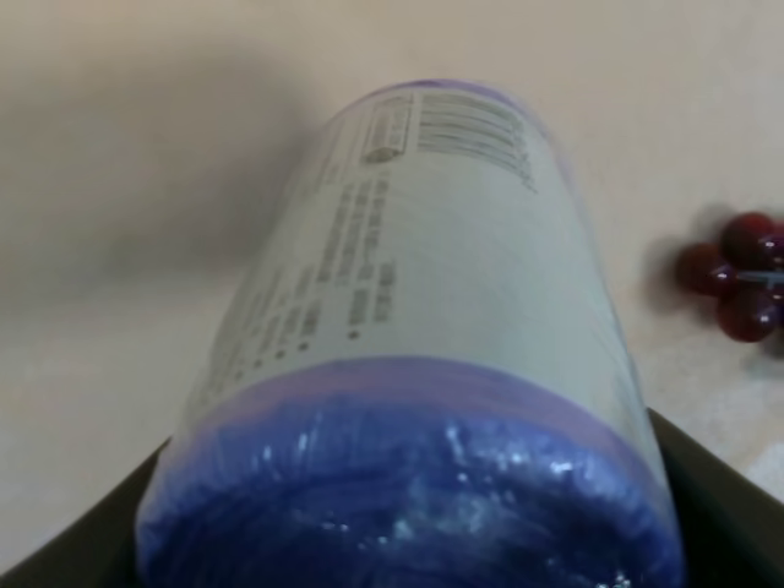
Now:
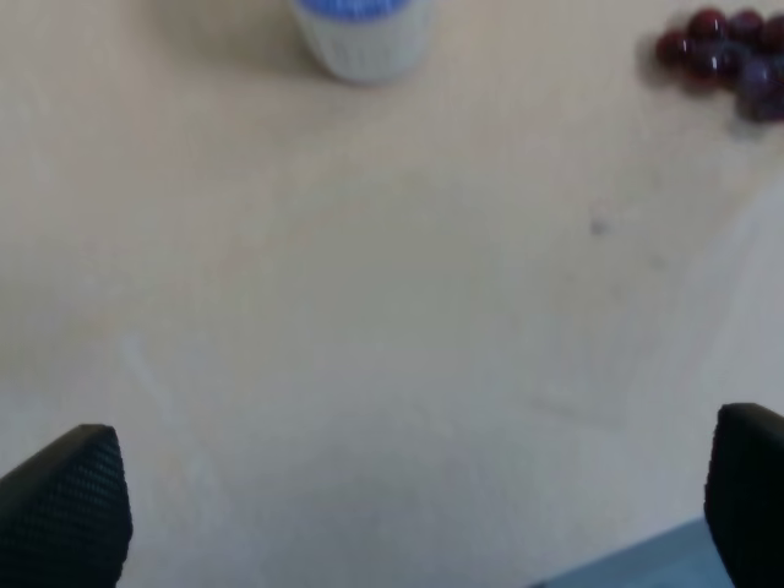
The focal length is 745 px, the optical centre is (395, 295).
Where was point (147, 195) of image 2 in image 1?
out of view
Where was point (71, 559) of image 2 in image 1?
on the gripper
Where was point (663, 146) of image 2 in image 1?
[662, 392]
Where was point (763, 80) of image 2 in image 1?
out of view
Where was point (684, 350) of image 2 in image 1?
out of view
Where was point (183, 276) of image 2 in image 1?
out of view
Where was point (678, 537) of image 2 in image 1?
out of view
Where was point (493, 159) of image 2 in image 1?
hidden
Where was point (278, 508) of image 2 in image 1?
out of view
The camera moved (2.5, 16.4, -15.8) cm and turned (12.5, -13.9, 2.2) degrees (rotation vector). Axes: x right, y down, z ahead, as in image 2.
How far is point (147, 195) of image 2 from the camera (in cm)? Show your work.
Match in image 1: out of view, so can't triangulate
Depth by eye ≈ 38.2 cm
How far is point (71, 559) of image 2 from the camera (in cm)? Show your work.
Match in image 1: it moves with the camera, so can't triangulate
Depth by eye ≈ 10.1 cm
